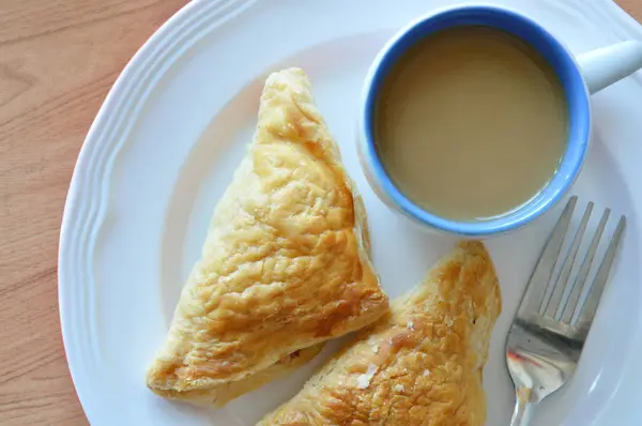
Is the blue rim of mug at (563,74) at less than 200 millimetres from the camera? no
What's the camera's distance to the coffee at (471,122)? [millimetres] 376 millimetres
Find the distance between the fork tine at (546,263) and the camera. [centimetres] 40 centimetres
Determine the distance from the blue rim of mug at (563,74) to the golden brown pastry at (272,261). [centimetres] 12 centimetres
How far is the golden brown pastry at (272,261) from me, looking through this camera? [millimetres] 373 millimetres
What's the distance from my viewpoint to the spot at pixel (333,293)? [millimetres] 376 millimetres
